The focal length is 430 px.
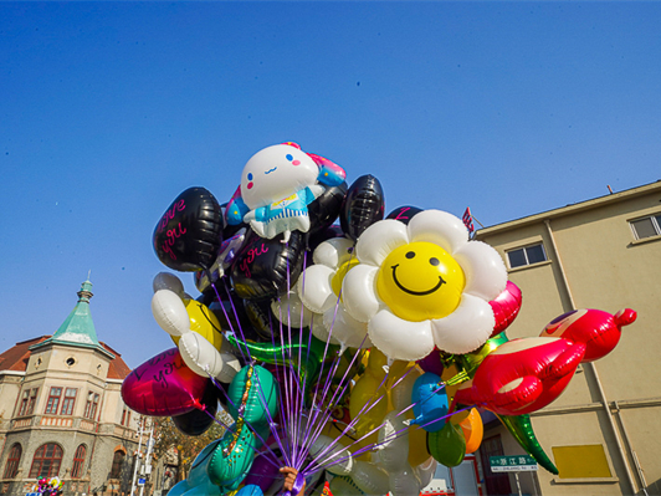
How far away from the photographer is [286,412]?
6022 millimetres

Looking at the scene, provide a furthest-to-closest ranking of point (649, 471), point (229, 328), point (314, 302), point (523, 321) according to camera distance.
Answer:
point (523, 321) → point (649, 471) → point (229, 328) → point (314, 302)

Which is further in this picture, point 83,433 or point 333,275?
point 83,433

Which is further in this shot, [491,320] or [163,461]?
[163,461]

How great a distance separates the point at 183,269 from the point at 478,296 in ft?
13.5

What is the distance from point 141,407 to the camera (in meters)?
6.24

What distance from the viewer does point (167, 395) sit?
20.0 ft

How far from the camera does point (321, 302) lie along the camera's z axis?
571cm

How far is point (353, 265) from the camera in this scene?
6.06m

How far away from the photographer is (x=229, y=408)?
5.92 metres

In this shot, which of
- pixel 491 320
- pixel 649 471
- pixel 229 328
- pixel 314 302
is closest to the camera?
pixel 491 320

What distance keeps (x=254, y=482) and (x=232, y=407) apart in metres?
1.10

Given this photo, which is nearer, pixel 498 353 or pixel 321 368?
pixel 498 353

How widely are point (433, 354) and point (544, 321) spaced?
8.29 m

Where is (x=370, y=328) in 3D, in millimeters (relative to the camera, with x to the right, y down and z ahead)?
(463, 934, 4961)

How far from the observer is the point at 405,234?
549 cm

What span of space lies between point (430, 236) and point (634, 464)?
30.8ft

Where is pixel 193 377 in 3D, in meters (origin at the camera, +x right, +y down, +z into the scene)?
(-2.00, 1.88, 6.19)

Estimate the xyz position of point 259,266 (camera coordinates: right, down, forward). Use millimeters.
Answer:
(-956, 250, 5698)

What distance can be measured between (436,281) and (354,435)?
8.29ft

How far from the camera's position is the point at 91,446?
23671 mm

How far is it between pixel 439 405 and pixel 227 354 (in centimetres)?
304

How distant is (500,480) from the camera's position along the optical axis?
40.9 ft
